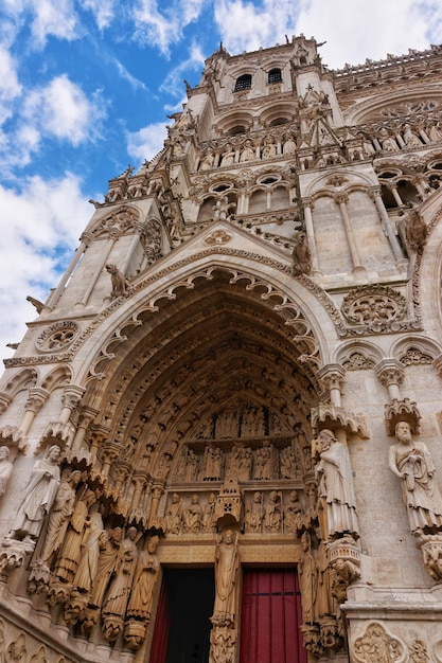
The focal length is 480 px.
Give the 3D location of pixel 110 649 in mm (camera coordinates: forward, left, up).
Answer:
(6938, 1603, -4633)

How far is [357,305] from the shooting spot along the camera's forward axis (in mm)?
7840

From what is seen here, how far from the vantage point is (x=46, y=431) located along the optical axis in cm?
716

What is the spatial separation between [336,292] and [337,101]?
581 inches

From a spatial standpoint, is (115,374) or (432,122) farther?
(432,122)

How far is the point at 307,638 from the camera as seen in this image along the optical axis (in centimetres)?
657

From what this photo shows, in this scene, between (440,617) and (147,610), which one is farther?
(147,610)

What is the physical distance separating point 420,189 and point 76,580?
11467mm

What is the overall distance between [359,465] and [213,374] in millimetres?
4959

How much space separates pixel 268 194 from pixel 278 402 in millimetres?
7567

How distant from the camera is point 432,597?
4.66 meters

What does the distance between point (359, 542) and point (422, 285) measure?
439 cm

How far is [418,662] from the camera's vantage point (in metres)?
4.31

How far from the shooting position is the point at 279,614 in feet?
24.7

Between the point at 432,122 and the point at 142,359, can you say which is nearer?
the point at 142,359

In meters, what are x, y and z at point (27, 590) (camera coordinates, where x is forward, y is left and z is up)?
(5.97, 2.43, -3.25)

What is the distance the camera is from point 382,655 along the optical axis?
442cm

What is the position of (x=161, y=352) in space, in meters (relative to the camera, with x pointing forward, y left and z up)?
(9.57, 1.19, -0.41)

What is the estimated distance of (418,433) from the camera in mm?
5930

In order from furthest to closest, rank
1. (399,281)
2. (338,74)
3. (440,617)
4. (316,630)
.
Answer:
(338,74), (399,281), (316,630), (440,617)

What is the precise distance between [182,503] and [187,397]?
2.15 m

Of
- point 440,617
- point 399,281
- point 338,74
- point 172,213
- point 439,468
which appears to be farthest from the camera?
point 338,74

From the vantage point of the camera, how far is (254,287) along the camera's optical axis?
9086 millimetres
